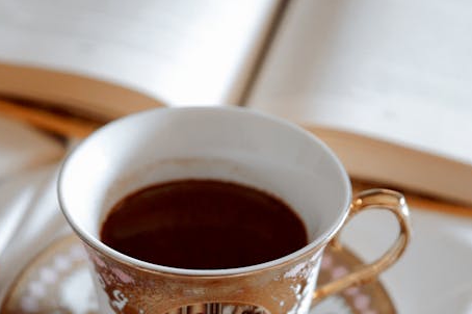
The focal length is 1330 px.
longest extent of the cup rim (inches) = 3
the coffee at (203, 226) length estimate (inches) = 3
